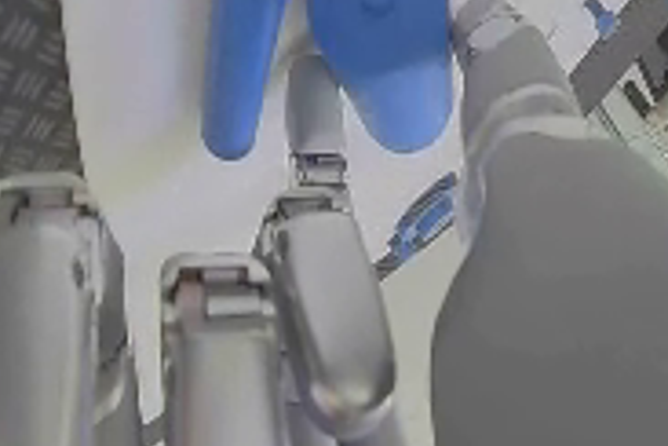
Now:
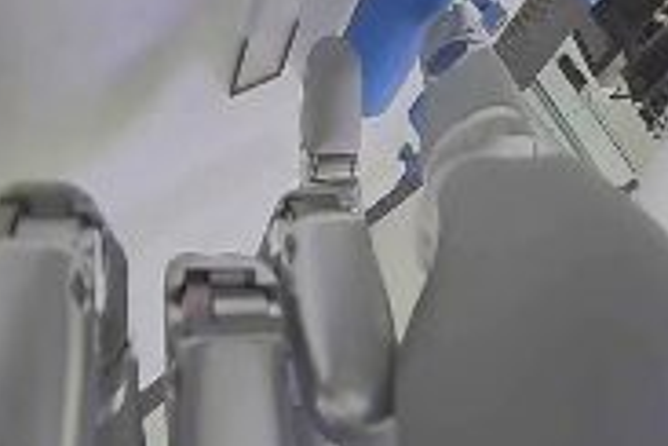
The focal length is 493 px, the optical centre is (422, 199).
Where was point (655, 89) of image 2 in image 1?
out of view
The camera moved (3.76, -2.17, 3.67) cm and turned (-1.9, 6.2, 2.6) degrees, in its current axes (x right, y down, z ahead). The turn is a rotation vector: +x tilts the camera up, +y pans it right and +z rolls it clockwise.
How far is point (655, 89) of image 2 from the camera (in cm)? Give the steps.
Match in image 1: out of view, so can't triangulate
Depth by eye ≈ 173.2 cm
